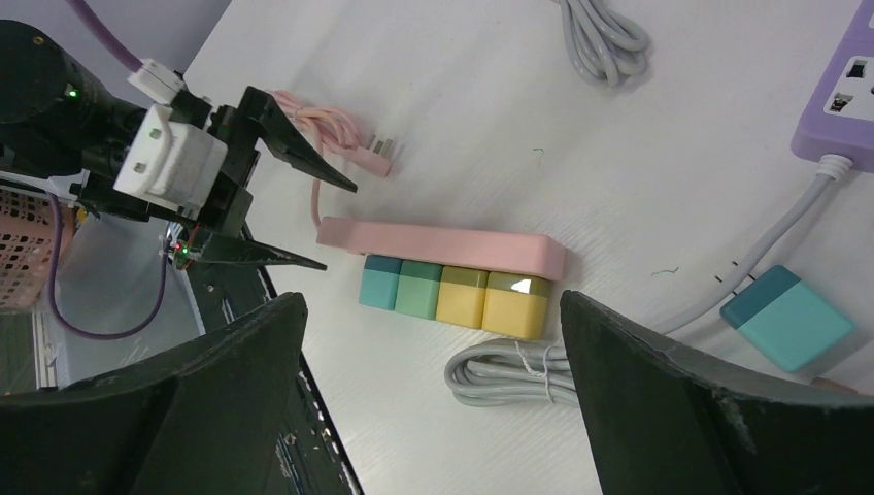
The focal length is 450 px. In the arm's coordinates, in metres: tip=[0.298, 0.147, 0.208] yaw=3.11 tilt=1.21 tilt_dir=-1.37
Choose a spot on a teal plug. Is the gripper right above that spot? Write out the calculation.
Teal plug: pixel (791, 324)
Going straight down, the gripper lands at: (580, 334)
Error right in the picture: about 0.117 m
Error up in the picture: about -0.001 m
Picture right, in the arm's axes = (cos(yaw), sin(yaw)) = (cos(3.11), sin(3.11)) = (-1.000, 0.032)
Picture up, in the arm's axes = (-sin(yaw), cos(yaw)) = (-0.032, -1.000)
Move = error right * picture right + error up * picture up = 0.117 * (-1.000, 0.032) + (-0.001) * (-0.032, -1.000) = (-0.117, 0.005) m
New position = tip + move = (0.298, 0.147) + (-0.117, 0.005) = (0.181, 0.152) m
Distance to move = sqrt((-0.117)^2 + 0.005^2) = 0.117 m
Lined up (within 0.02 m)? 0.117 >= 0.02, so no
